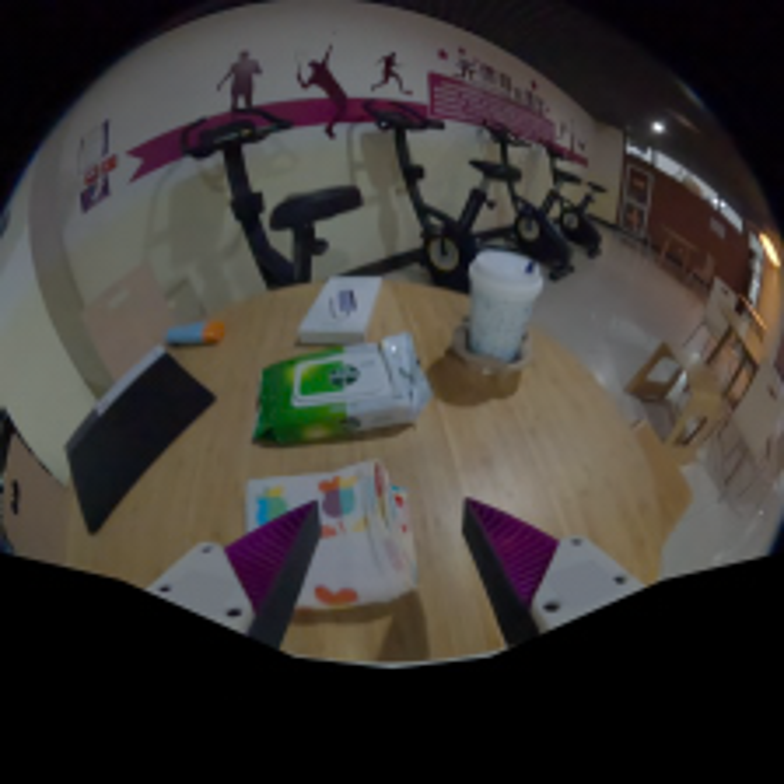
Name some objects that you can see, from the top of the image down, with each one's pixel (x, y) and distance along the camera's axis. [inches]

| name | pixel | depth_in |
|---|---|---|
| black exercise bike | [299, 215] | 29.0 |
| black exercise bike | [575, 222] | 118.1 |
| black exercise bike | [533, 232] | 95.1 |
| black exercise bike | [449, 243] | 68.4 |
| white plastic cup | [505, 288] | 12.0 |
| white box | [344, 309] | 19.1 |
| blue and orange tube | [208, 330] | 18.8 |
| green wet wipes pack | [344, 390] | 13.4 |
| white patterned cloth | [365, 554] | 8.1 |

